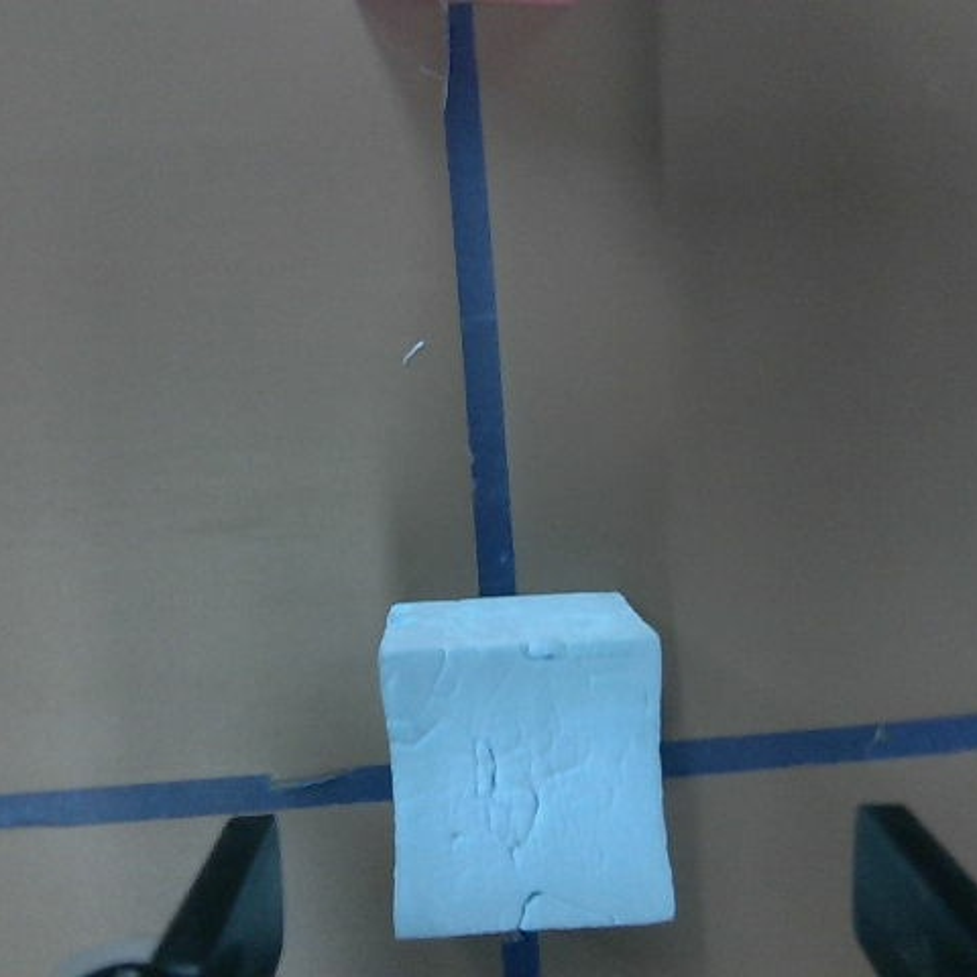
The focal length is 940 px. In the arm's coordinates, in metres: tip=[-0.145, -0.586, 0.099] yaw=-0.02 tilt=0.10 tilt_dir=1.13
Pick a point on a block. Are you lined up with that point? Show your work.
Block: pixel (520, 701)
Going straight down, the gripper lands at: (543, 769)
Error right in the image: about -0.004 m
Error up in the image: about 0.014 m
Image right, in the arm's axes = (cos(yaw), sin(yaw)) = (cos(-0.02), sin(-0.02)) = (1.000, -0.020)
Image up, in the arm's axes = (-sin(yaw), cos(yaw)) = (0.020, 1.000)
Move = error right * image right + error up * image up = -0.004 * (1.000, -0.020) + 0.014 * (0.020, 1.000) = (-0.004, 0.014) m
Goal = tip + move = (-0.145, -0.586) + (-0.004, 0.014) = (-0.149, -0.572) m
Distance to move = sqrt((-0.004)^2 + 0.014^2) = 0.015 m
Lined up (within 0.02 m)? 0.015 < 0.02, so yes
